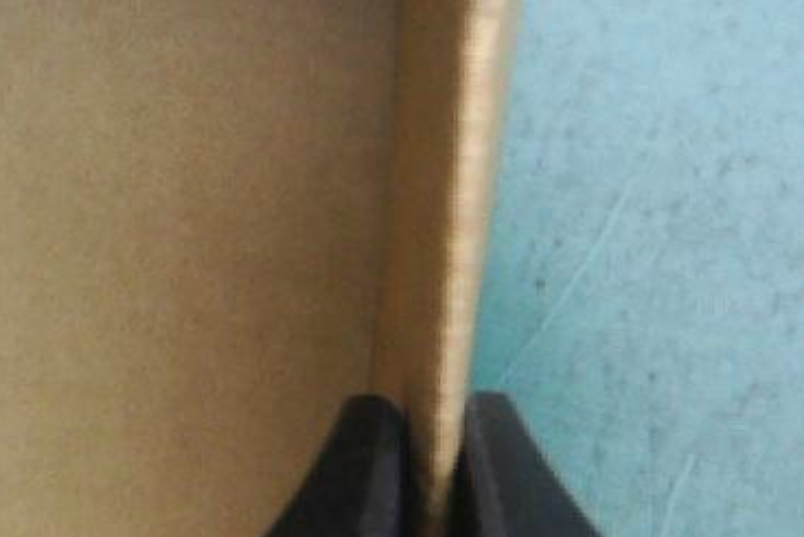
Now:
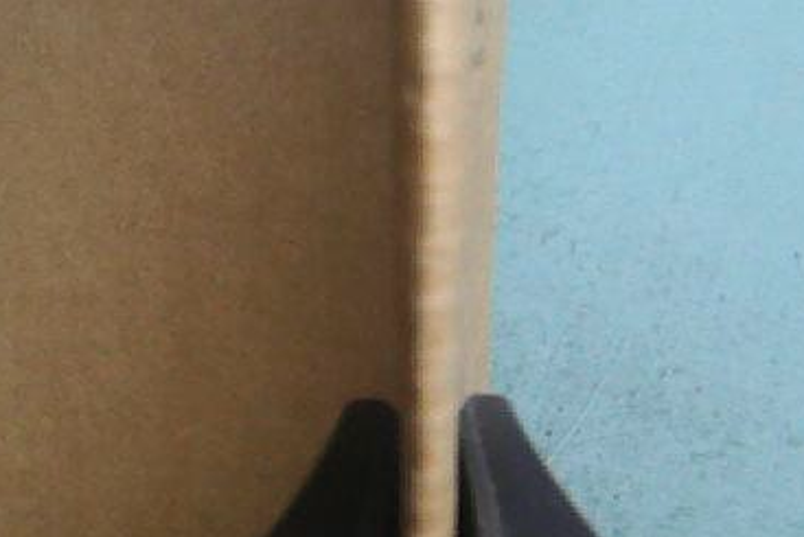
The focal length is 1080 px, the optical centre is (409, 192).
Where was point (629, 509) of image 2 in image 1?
[672, 395]
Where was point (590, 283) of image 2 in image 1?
[600, 23]
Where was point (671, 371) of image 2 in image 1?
[740, 164]
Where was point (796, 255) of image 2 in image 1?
out of view
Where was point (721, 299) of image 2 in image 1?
out of view
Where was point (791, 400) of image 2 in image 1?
out of view
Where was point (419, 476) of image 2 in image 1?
moved
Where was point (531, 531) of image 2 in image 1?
on the gripper
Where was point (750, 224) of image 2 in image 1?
out of view
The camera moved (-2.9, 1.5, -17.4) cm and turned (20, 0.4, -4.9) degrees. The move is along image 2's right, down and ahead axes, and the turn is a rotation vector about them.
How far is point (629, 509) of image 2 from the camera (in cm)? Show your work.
In image 1: (672, 395)
Lens distortion: small
Without the rotation = (672, 395) rotated by (-20, -0.4, 4.9) degrees = (663, 857)
Disparity in y = 857 - 509 = 348 px
Pixels from centre = 857 - 192 = 665 px
Depth = (focal length × move down - pixels from centre × move ahead) / disparity = (1080 × 1.5 - 665 × (-17.4)) / 348 = (1620 - (-11571)) / 348 = 13191 / 348 = 37.9 cm
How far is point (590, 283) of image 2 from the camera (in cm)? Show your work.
In image 1: (600, 23)
Lens distortion: small
Without the rotation = (600, 23) rotated by (-20, -0.4, 4.9) degrees = (591, 420)
Disparity in y = 420 - 283 = 137 px
Pixels from centre = 420 - 192 = 228 px
Depth = (focal length × move down - pixels from centre × move ahead) / disparity = (1080 × 1.5 - 228 × (-17.4)) / 137 = (1620 - (-3967.2)) / 137 = 5587.2 / 137 = 40.8 cm
